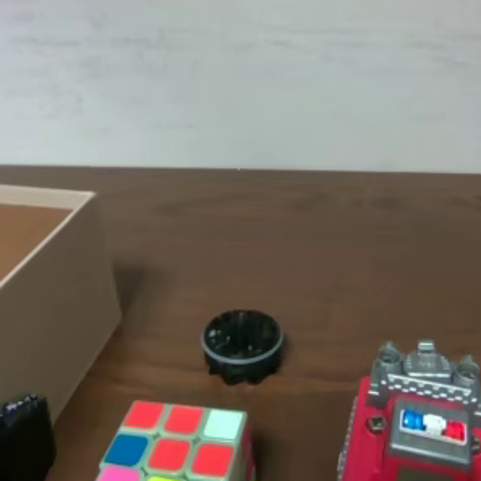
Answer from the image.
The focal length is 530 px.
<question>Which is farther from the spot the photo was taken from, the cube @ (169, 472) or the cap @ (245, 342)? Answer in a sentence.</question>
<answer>In this photo, of the cube @ (169, 472) and the cap @ (245, 342), the more distant one is the cap.</answer>
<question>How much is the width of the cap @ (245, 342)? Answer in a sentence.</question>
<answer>The real-world width of the cap @ (245, 342) is close to 2.0 inches.</answer>
